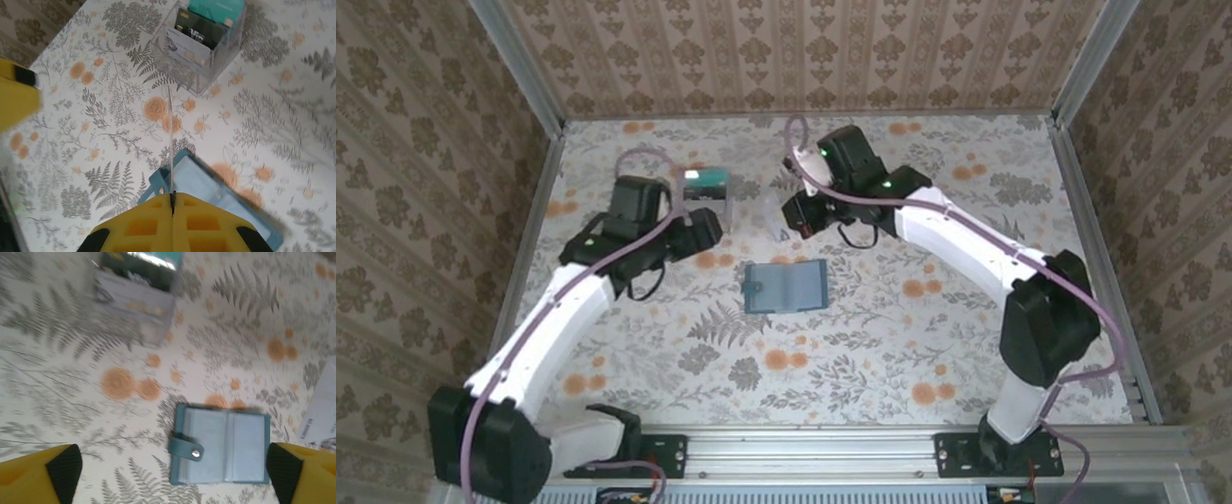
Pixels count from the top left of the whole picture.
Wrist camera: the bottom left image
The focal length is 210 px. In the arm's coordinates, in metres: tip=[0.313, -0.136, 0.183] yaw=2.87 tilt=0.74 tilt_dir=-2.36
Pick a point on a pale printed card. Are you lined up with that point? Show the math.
Pale printed card: pixel (321, 414)
Spot straight below the gripper: (115, 430)
Gap right in the picture ≈ 0.395 m
Gap up in the picture ≈ 0.013 m
Picture right, in the arm's axes = (cos(yaw), sin(yaw)) = (cos(2.87), sin(2.87)) = (-0.963, 0.268)
Picture up, in the arm's axes = (-sin(yaw), cos(yaw)) = (-0.268, -0.963)
Move = gap right × picture right + gap up × picture up = 0.395 × (-0.963, 0.268) + 0.013 × (-0.268, -0.963) = (-0.384, 0.093) m
New position = tip + move = (0.313, -0.136) + (-0.384, 0.093) = (-0.071, -0.043) m
Distance to move = √((-0.384)² + 0.093²) = 0.395 m
Lined up (within 0.02 m)? 0.395 ≥ 0.02, so no
